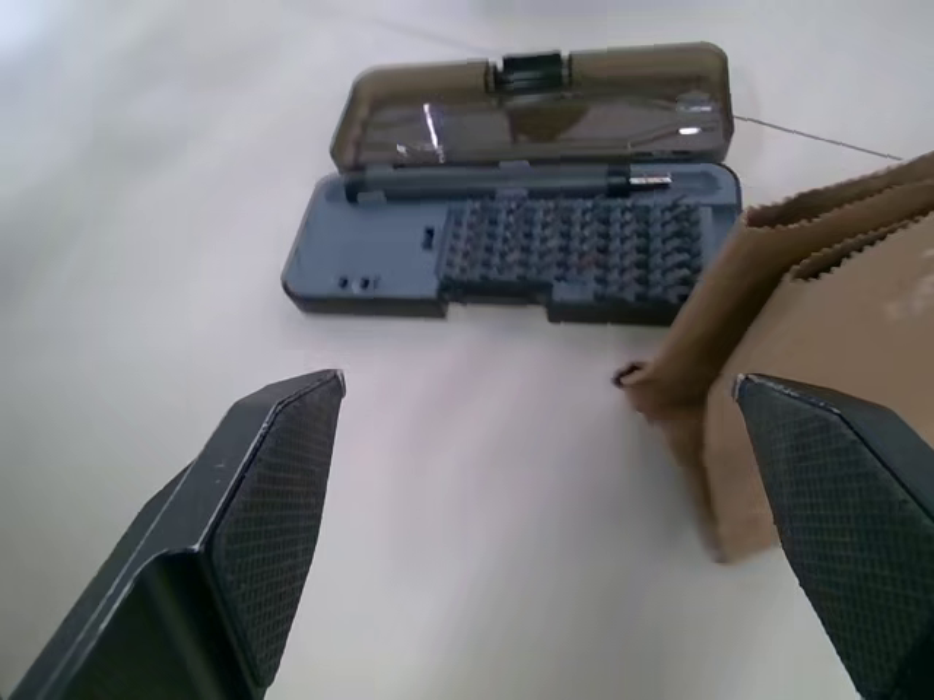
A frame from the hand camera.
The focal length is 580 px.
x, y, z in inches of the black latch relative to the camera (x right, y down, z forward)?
(1.7, -6.3, 12.9)
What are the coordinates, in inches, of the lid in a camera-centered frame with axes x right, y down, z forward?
(3.9, -5.1, 11.8)
